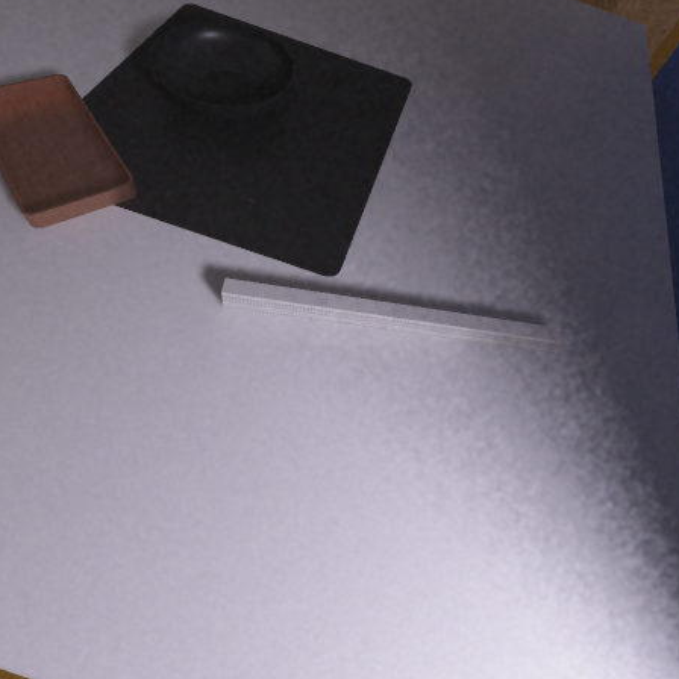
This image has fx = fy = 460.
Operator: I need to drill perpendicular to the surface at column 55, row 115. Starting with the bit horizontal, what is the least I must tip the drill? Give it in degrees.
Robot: About 90 deg.
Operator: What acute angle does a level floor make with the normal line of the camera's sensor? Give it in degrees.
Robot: About 63 deg.
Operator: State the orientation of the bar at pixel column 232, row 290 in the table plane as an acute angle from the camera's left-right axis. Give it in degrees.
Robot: About 5 deg.
